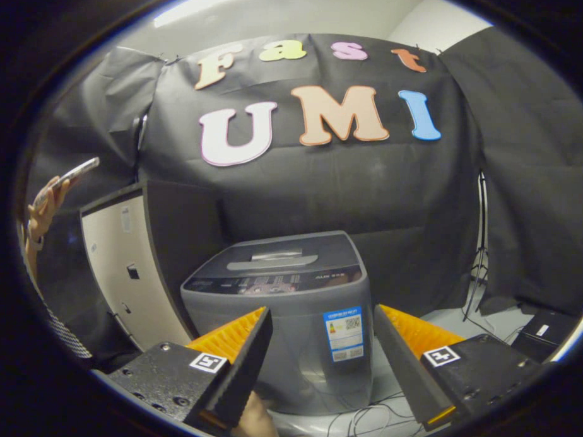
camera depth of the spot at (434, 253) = 56.2 cm
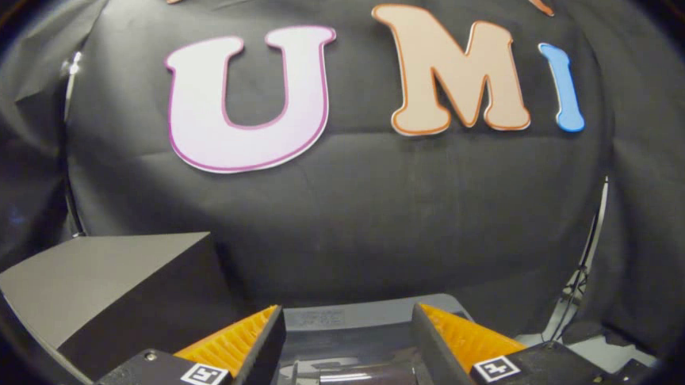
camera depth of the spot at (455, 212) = 65.2 cm
